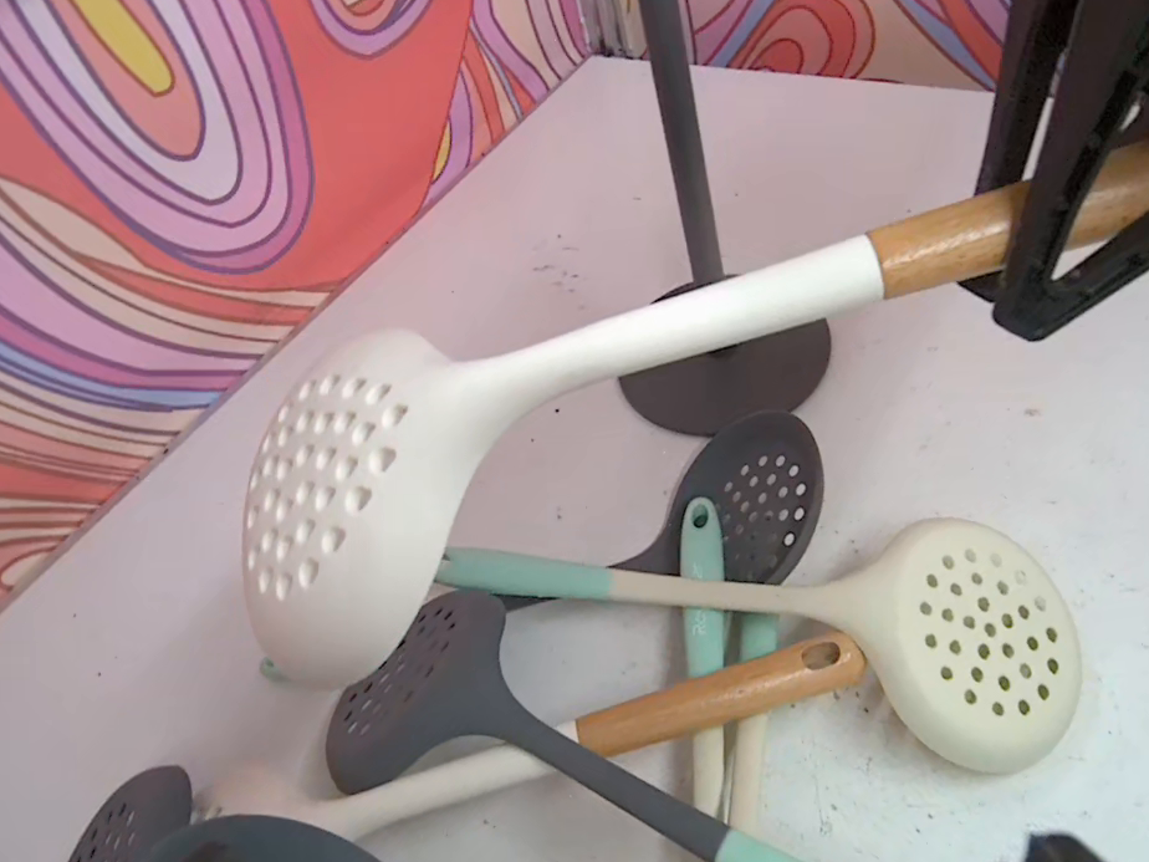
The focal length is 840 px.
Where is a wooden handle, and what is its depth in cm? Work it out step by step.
Pixel: (813, 667)
Endpoints: (584, 743), (860, 651)
Size in pixels = √((860 − 584)² + (743 − 651)²) = 291 px
True size ≈ 12.0 cm
Distance from the camera = focal length × true size ÷ size in pixels = 840 × 12.0 ÷ 291 = 34.6 cm
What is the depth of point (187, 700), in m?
0.457
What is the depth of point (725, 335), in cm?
22.1
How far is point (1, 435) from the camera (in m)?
0.545
